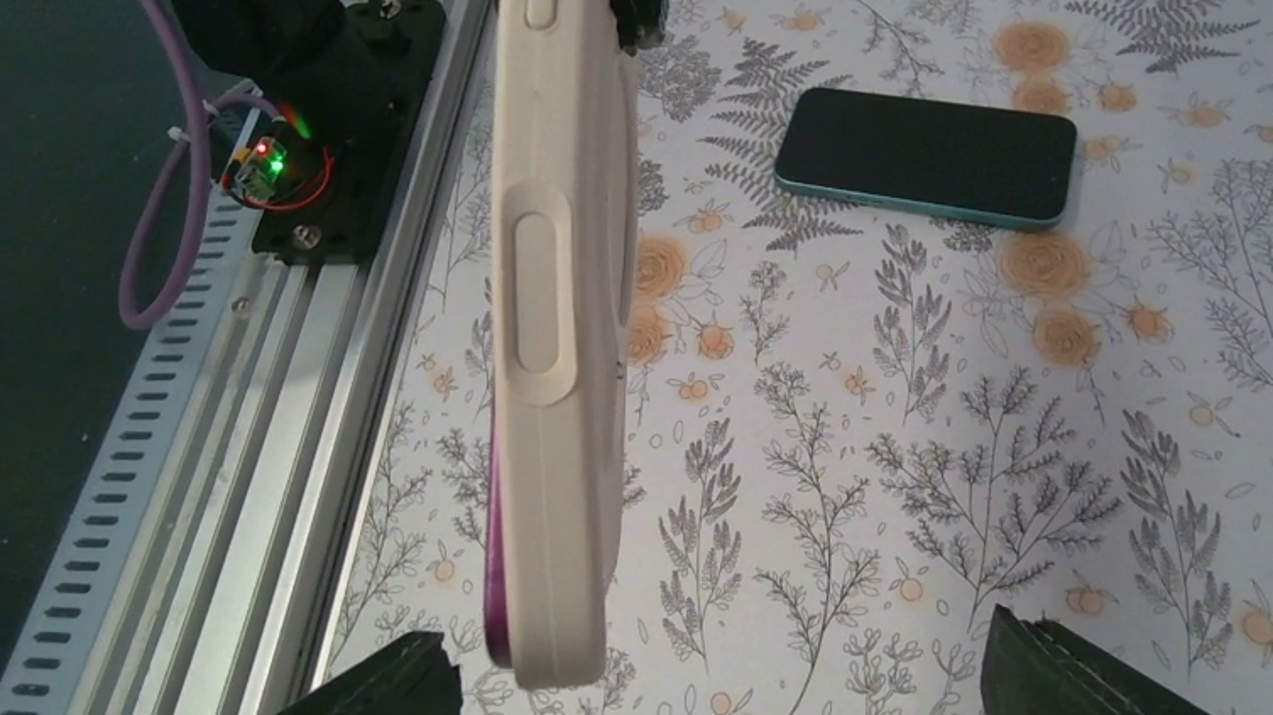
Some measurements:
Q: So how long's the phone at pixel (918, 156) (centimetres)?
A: 15 centimeters
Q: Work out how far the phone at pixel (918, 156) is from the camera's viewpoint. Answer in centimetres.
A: 38 centimeters
